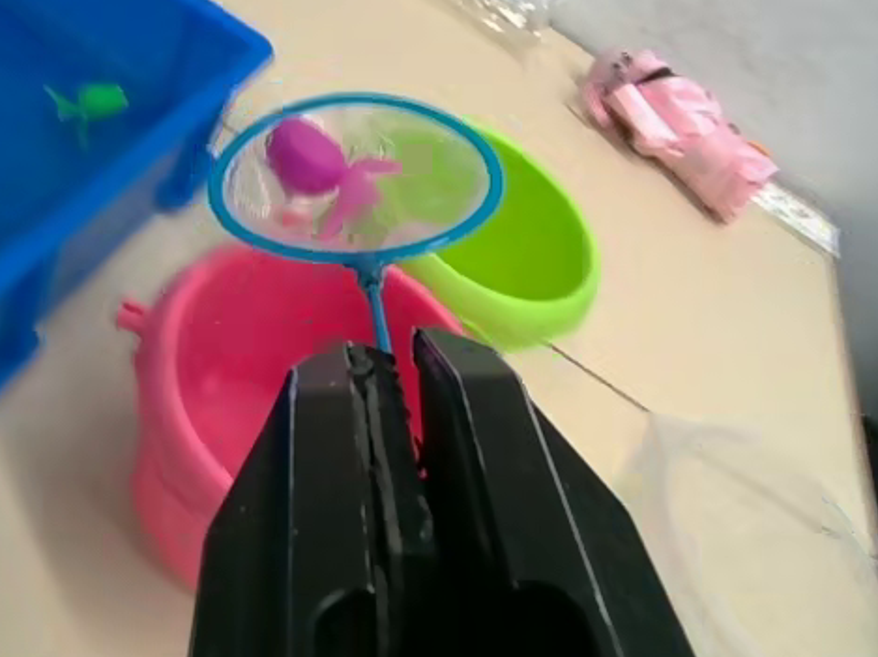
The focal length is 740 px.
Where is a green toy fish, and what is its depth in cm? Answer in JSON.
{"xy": [100, 100], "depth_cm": 37.8}
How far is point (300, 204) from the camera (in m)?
0.194
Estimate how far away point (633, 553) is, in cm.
6.0
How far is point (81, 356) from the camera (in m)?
0.318
